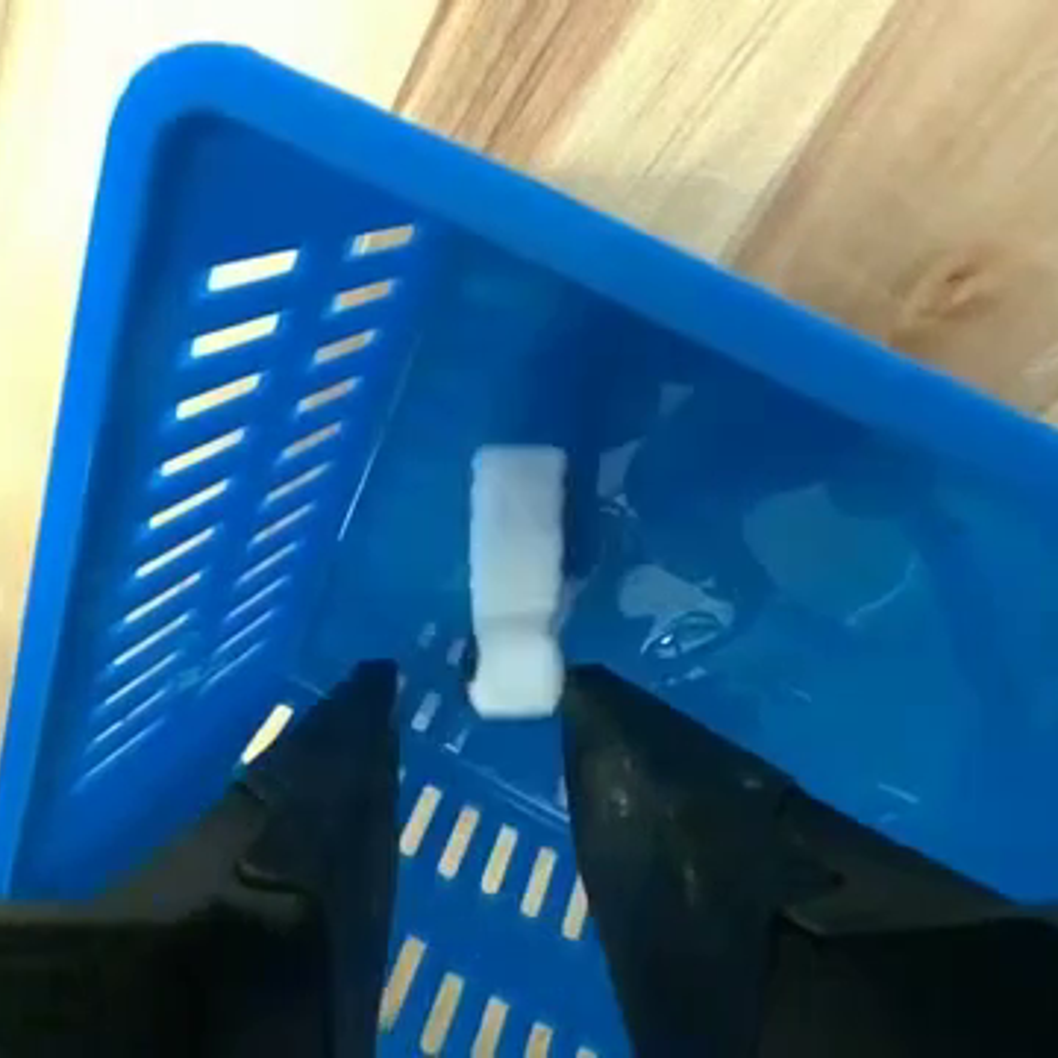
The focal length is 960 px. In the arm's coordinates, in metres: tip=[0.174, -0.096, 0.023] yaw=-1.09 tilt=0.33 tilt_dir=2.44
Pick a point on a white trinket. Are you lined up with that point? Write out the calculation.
White trinket: pixel (512, 577)
Where the gripper would land: (516, 621)
Offset right in the image ≈ -0.001 m
Offset up in the image ≈ 0.005 m
Image right, in the arm's axes = (cos(yaw), sin(yaw)) = (cos(-1.09), sin(-1.09)) = (0.462, -0.887)
Image up, in the arm's axes = (-sin(yaw), cos(yaw)) = (0.887, 0.462)
Move = offset right · image right + offset up · image up = -0.001 · (0.462, -0.887) + 0.005 · (0.887, 0.462) = (0.004, 0.003) m
Target = tip + move = (0.174, -0.096) + (0.004, 0.003) = (0.178, -0.093) m
Distance to move = √(0.004² + 0.003²) = 0.005 m
Lined up (within 0.02 m)? 0.005 < 0.02, so yes
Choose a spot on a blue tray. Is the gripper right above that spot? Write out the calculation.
Blue tray: pixel (242, 383)
Where the gripper would land: (516, 621)
Offset right in the image ≈ -0.029 m
Offset up in the image ≈ 0.035 m
Image right, in the arm's axes = (cos(yaw), sin(yaw)) = (cos(-1.09), sin(-1.09)) = (0.462, -0.887)
Image up, in the arm's axes = (-sin(yaw), cos(yaw)) = (0.887, 0.462)
Move = offset right · image right + offset up · image up = -0.029 · (0.462, -0.887) + 0.035 · (0.887, 0.462) = (0.018, 0.042) m
Target = tip + move = (0.174, -0.096) + (0.018, 0.042) = (0.192, -0.054) m
Distance to move = √(0.018² + 0.042²) = 0.046 m
Lined up (within 0.02 m)? 0.046 ≥ 0.02, so no
